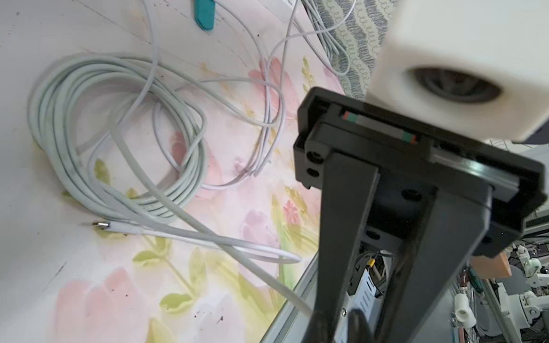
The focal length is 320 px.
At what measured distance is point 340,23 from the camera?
26.86 inches

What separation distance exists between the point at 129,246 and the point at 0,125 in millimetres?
106

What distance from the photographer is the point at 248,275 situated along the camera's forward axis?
338 mm

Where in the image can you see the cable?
[116,138]

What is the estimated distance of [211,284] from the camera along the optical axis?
30.6 cm

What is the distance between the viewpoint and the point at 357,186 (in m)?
0.11

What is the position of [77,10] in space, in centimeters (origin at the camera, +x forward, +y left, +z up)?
(29.5, 15.9, 12.8)

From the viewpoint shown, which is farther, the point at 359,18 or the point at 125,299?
the point at 359,18

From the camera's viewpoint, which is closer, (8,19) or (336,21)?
(8,19)

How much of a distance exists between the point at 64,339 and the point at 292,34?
0.50 m

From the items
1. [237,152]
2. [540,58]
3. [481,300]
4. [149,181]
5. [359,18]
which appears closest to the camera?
[540,58]

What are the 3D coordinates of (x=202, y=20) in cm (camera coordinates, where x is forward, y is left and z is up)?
(39.6, 8.2, 17.1)

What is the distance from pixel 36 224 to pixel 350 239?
0.21m

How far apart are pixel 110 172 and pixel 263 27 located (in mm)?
333

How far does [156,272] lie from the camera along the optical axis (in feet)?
0.91

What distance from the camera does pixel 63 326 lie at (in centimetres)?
22.9

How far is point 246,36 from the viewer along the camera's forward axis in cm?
46.4

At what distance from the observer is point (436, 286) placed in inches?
4.19
